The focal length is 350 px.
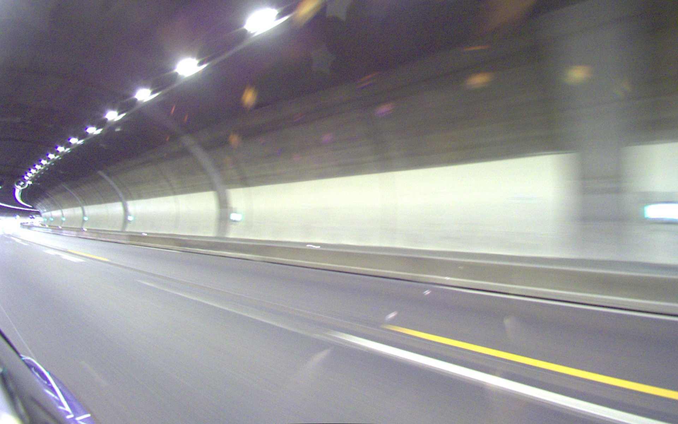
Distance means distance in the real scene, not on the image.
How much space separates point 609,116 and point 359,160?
837 centimetres

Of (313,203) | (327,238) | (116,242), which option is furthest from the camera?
(116,242)

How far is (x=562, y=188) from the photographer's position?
10.4 meters

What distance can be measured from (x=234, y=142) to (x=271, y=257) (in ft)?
33.7

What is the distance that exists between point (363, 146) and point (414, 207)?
3168 mm

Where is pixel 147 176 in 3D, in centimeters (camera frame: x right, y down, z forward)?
(-1543, -274, 2922)

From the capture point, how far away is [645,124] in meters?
8.87

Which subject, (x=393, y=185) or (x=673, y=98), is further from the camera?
(x=393, y=185)

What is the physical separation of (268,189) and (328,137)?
5856mm

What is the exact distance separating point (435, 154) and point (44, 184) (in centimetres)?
6604

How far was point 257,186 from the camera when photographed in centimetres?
2016

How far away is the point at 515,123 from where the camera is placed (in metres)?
10.7

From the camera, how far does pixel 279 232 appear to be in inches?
739

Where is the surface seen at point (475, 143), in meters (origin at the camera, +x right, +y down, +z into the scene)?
(4.67, -2.14, 11.63)

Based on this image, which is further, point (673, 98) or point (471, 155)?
point (471, 155)

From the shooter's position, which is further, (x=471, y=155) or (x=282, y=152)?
(x=282, y=152)

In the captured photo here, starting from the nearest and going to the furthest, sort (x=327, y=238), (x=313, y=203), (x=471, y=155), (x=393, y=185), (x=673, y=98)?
1. (x=673, y=98)
2. (x=471, y=155)
3. (x=393, y=185)
4. (x=327, y=238)
5. (x=313, y=203)

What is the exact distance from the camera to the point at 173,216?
2813 cm

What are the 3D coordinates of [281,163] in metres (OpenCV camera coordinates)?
(-2.67, -2.38, 18.04)

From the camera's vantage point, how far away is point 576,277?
5.67 meters

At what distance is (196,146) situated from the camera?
70.8 feet

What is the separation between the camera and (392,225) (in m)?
14.2

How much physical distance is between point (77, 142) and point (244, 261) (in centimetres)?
2614
